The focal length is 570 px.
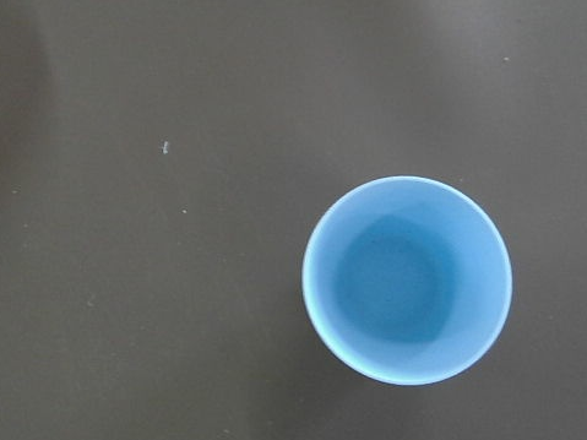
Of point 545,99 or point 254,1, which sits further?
point 254,1

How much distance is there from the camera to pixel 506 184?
0.966 feet

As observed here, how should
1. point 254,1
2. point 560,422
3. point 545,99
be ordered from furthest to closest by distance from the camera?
point 254,1
point 545,99
point 560,422

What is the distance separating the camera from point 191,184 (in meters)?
0.310

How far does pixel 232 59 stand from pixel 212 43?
0.049 feet

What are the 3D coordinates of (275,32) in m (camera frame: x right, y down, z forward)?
(-0.010, -0.105, 0.318)

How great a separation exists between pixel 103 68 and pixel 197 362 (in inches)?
6.69

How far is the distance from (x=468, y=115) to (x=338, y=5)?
9.5 centimetres

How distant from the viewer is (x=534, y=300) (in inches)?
11.23

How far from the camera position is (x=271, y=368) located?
0.292 meters

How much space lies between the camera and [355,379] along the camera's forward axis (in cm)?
28.8

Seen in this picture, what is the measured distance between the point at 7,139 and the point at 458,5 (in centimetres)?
26.0

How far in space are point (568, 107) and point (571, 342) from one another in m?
0.124

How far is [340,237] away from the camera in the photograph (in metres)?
0.271

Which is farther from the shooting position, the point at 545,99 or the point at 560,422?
the point at 545,99

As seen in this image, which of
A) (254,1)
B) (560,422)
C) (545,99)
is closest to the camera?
(560,422)

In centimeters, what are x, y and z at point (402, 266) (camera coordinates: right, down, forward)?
(5.6, 2.4, 28.9)

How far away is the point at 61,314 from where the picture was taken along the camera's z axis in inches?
12.04

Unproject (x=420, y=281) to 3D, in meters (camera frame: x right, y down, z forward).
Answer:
(0.064, 0.031, 0.285)

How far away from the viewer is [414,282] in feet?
0.938

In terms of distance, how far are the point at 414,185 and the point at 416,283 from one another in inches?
3.01

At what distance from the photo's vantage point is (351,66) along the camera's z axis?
0.311 meters

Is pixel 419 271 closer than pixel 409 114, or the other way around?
pixel 419 271
